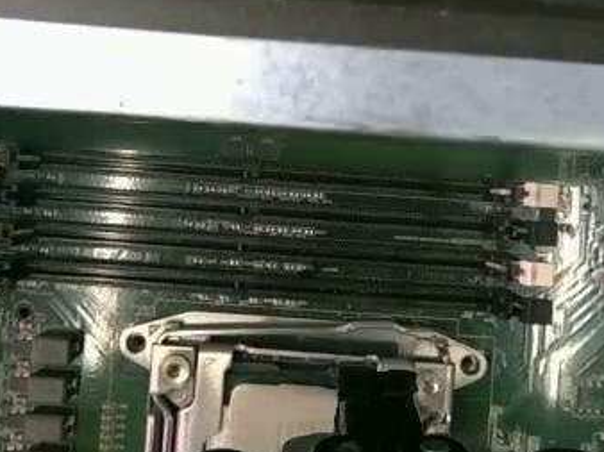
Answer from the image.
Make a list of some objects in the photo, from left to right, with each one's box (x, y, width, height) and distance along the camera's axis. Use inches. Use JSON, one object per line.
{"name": "black RAM slot", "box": [7, 164, 504, 58], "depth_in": 7.8}
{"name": "black RAM slot", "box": [11, 234, 497, 52], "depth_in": 7.8}
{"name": "black RAM slot", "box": [11, 259, 509, 55], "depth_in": 7.8}
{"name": "black RAM slot", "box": [13, 204, 486, 51], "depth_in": 7.8}

